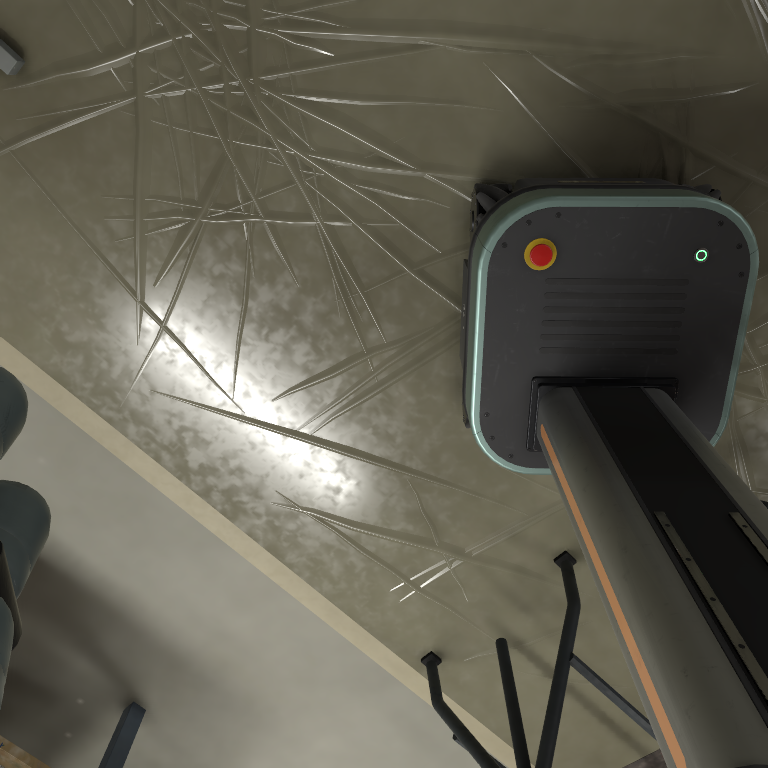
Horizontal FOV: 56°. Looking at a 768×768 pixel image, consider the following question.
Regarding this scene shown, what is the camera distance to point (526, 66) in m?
1.207

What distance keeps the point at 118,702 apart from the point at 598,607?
1167 mm

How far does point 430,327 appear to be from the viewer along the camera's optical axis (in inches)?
54.42

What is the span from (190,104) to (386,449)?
740 mm

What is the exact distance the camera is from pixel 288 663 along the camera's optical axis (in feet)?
5.590

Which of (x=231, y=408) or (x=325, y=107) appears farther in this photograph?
(x=231, y=408)

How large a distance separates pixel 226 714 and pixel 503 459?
1059 millimetres

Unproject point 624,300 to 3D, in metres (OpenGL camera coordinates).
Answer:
(0.365, 0.127, -1.099)

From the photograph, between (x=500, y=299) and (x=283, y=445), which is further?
(x=283, y=445)

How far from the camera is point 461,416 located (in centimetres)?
145.2

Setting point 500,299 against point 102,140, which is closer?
point 500,299

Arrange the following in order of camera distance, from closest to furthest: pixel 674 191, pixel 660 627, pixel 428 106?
1. pixel 660 627
2. pixel 674 191
3. pixel 428 106

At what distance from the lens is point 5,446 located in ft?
0.376

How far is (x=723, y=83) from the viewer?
1210mm

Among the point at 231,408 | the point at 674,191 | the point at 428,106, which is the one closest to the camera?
the point at 674,191

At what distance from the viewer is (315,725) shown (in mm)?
1777

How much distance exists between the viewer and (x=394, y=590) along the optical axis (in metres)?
1.617

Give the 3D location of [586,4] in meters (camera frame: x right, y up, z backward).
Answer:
(0.327, 0.613, -1.170)

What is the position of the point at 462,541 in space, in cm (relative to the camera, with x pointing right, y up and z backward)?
(17.0, -34.0, -156.5)

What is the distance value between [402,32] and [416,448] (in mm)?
768

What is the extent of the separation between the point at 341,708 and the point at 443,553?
1.680ft

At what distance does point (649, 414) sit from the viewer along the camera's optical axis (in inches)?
40.92

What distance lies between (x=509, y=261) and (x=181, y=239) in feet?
2.017
